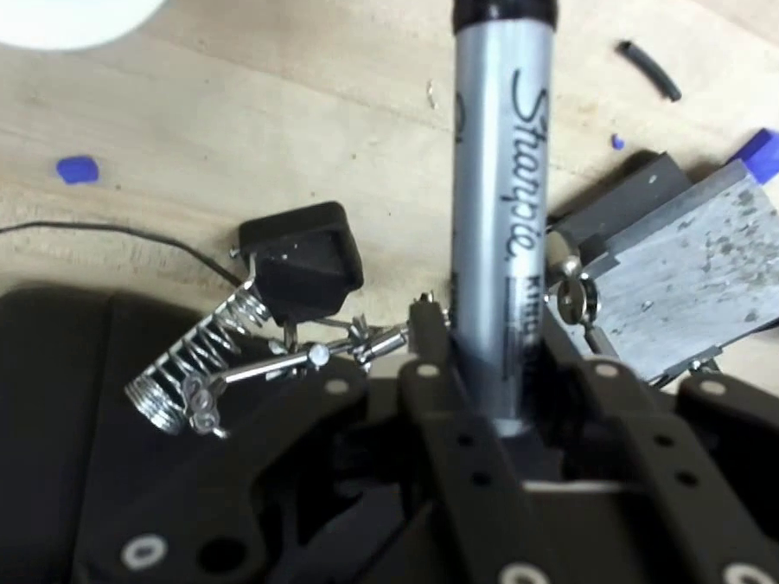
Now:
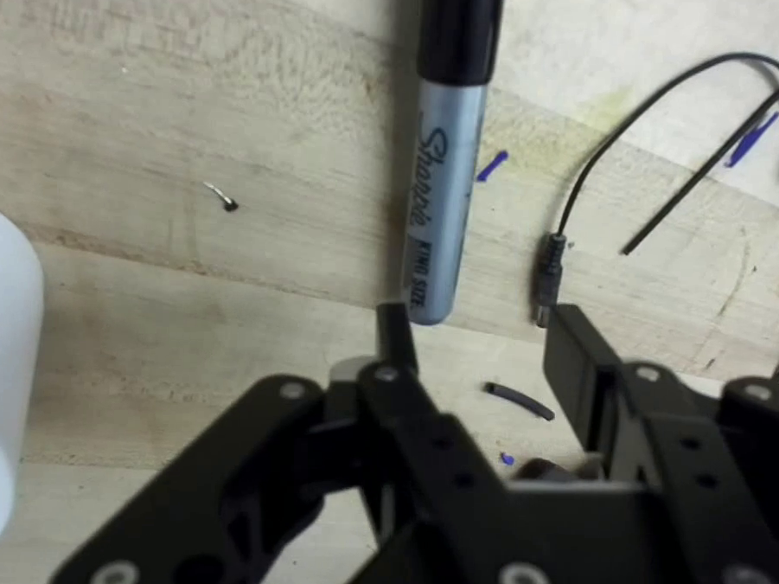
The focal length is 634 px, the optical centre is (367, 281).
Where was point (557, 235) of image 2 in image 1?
out of view
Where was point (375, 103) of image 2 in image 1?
out of view
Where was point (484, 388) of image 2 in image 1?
[618, 46]
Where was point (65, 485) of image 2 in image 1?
[190, 78]
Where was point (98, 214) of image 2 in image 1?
out of view
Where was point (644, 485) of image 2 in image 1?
on the gripper
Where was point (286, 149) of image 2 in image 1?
out of view
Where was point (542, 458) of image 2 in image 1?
[651, 150]
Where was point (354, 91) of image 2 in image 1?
out of view
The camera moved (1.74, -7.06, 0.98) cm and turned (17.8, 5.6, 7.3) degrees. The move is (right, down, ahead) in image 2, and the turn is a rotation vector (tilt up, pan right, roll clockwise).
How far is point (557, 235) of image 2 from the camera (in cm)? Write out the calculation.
In image 1: out of view, so can't triangulate
Depth ≈ 25.0 cm
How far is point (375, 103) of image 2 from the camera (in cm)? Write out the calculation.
In image 1: out of view, so can't triangulate
Depth ≈ 20.4 cm
